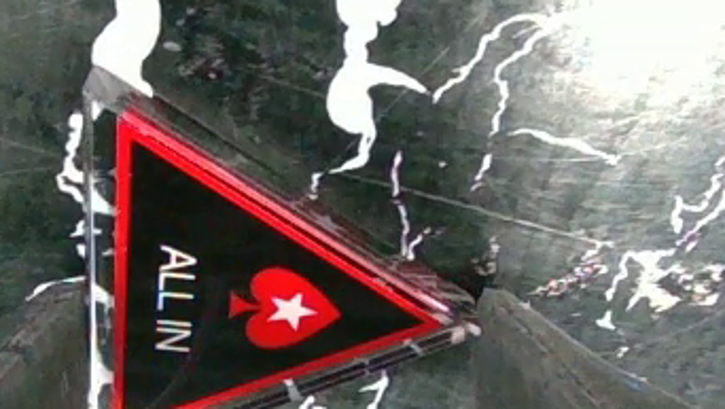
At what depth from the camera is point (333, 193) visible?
5.52 inches

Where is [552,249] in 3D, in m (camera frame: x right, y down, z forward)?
(0.030, 0.007, 0.148)

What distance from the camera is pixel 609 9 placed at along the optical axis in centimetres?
12.8

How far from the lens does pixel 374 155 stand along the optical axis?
5.42 inches

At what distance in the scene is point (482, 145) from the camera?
5.42 inches

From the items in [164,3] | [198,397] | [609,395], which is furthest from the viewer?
[198,397]

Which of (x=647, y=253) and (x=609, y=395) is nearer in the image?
(x=609, y=395)

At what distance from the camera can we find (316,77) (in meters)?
0.13

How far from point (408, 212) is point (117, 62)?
49mm

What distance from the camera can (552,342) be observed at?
0.392 ft

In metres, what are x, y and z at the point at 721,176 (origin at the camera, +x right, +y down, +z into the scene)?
(0.054, -0.004, 0.142)

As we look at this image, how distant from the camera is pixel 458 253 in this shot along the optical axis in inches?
5.79

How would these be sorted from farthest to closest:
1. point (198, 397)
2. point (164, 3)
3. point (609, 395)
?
point (198, 397) → point (164, 3) → point (609, 395)

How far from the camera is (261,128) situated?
0.440 ft

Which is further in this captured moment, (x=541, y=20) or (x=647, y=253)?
(x=647, y=253)

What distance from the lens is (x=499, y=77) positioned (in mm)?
132

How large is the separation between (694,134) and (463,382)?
5.6 centimetres

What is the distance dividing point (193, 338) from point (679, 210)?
7.8 centimetres

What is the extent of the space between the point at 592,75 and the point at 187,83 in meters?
0.06

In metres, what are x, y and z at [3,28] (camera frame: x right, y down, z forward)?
(-0.050, -0.025, 0.124)

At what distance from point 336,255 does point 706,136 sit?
0.189 ft
